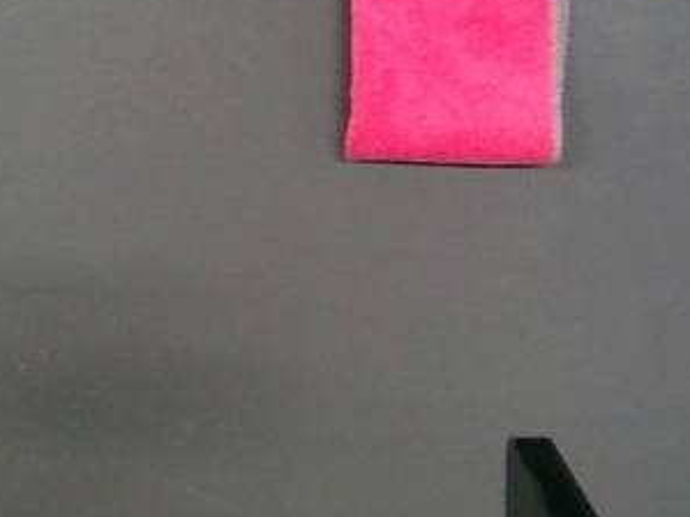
From where the picture was taken, the point at (47, 58) is about 20.6 in away.
Measured point to point, the point at (645, 285) and the point at (109, 478) are 13.9 in apart.
The camera sees the point at (645, 285) at a depth of 21.5 in.
Measured from the camera, the point at (61, 437) is 22.6 in away.
The point at (635, 372) is at a depth of 22.0 in.
The distance from the camera to the point at (155, 148) is 21.0 in.
The distance between the lens and the point at (109, 478) is 22.8 in.
The camera sees the point at (356, 231) at a depth of 21.3 in.
